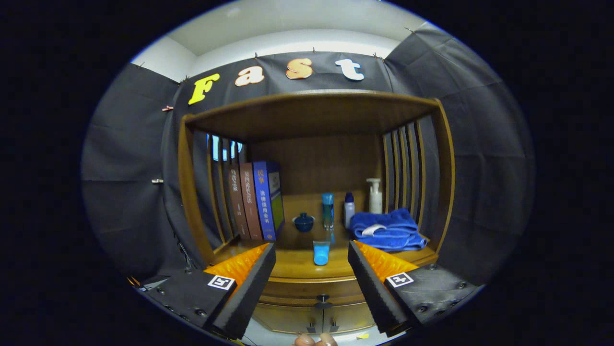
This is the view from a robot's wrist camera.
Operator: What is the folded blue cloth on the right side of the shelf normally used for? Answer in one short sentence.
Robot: It is normally used for drying or wiping things.
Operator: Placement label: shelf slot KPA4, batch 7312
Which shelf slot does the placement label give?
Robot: Slot KPA4
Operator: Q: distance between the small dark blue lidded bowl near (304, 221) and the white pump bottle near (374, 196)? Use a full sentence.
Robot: In the real scene, the small dark blue lidded bowl near (304, 221) and the white pump bottle near (374, 196) are separated by 24.9cm, point to point.
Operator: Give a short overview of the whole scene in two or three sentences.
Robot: A wooden shelf unit holds upright books on the left, several bottles and small containers in the middle, and a blue cloth on the right. Dark fabric hangs around it, with large colourful letters along the top. Two dark gripper fingers with orange parts and printed markers reach in from below.
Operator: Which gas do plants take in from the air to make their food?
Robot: Carbon dioxide
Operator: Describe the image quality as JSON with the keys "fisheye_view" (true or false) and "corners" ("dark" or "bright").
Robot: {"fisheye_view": true, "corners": "dark"}
